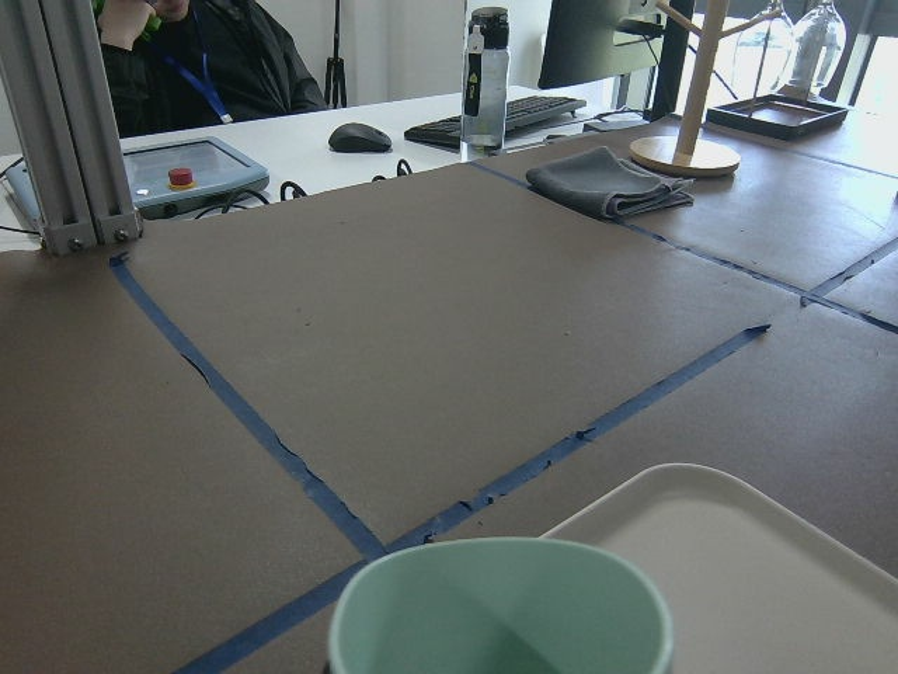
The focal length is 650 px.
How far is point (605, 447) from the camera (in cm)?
33.6
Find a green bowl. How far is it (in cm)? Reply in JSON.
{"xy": [481, 604], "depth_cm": 17.6}
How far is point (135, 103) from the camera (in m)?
1.217
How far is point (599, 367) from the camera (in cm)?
40.0
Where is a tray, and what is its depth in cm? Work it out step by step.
Pixel: (775, 115)
Opposite edges: (720, 106), (833, 126)
Size in pixels = sqrt((833 - 720)**2 + (126 - 106)**2) = 115 px
True size ~ 17.2 cm
Distance = focal length * true size / size in pixels = 650 * 17.2 / 115 = 97.2 cm
